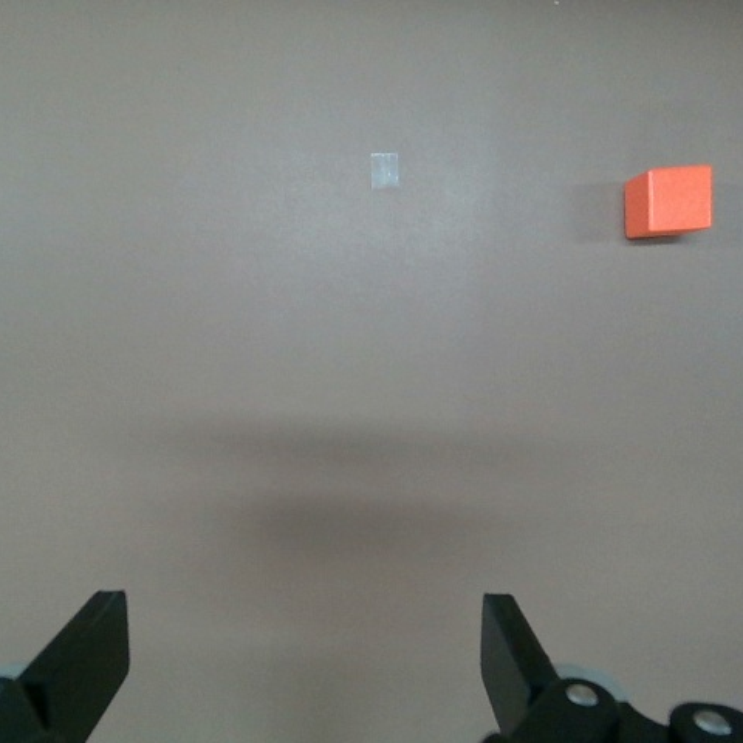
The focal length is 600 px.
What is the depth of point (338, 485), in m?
0.564
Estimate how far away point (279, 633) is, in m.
0.585
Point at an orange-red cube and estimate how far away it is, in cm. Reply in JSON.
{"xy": [669, 200], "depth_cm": 47.5}
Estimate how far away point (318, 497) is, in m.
0.566
